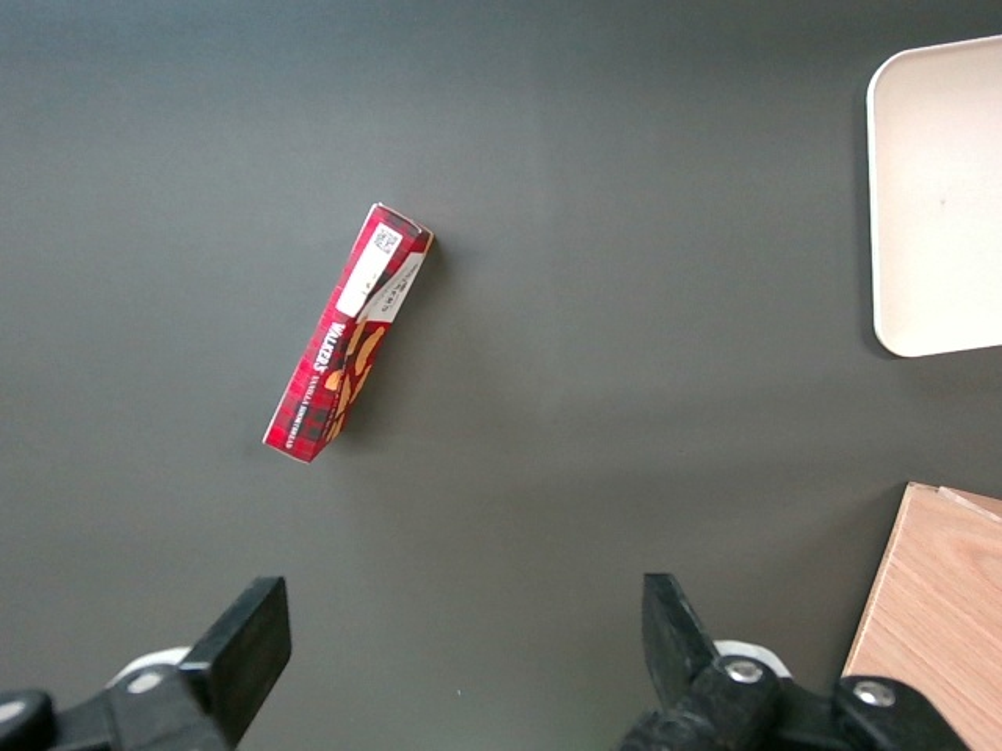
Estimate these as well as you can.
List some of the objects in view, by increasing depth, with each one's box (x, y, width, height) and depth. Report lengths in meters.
red shortbread box: [263, 203, 171, 259]; 0.452 m
white plastic tray: [867, 36, 135, 321]; 0.532 m

